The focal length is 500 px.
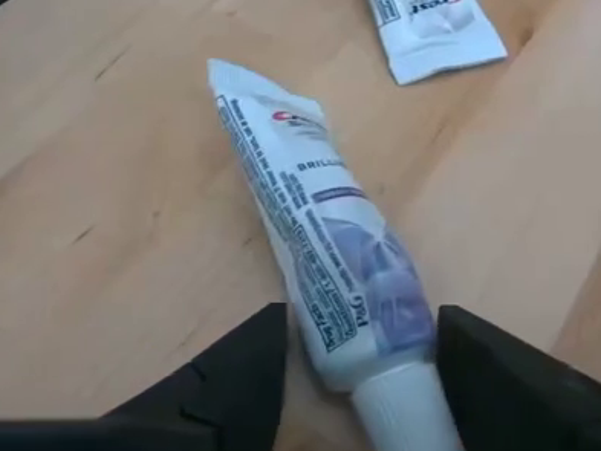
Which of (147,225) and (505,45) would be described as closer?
(147,225)

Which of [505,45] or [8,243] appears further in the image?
[505,45]

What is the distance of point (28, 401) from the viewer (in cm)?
10.8

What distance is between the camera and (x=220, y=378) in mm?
71

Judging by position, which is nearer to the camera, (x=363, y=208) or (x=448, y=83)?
(x=363, y=208)

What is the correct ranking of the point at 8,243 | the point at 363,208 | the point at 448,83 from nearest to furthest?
the point at 363,208
the point at 8,243
the point at 448,83

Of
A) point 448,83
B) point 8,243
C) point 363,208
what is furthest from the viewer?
point 448,83

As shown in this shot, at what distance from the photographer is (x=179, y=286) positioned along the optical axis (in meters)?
0.119

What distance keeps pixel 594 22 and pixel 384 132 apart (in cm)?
8.7

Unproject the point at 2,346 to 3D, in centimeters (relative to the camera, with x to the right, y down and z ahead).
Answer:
(-6.7, 2.7, 11.3)

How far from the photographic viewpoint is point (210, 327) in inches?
4.49

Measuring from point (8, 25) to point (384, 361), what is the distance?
6.29 inches

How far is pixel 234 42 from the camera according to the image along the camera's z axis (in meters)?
0.158

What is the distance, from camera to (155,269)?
0.121 metres

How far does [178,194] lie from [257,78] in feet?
0.119

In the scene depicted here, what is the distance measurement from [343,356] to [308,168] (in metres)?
0.040

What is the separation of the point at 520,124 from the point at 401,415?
94 mm

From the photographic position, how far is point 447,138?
0.138 m

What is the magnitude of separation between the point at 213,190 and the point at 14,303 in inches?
2.12

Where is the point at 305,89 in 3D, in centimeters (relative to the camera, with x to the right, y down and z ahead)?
(0.2, -4.0, 14.8)

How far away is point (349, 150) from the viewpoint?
137 millimetres

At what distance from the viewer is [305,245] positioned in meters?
0.099

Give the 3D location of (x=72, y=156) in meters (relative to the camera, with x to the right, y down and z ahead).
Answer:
(-0.062, -0.019, 0.139)
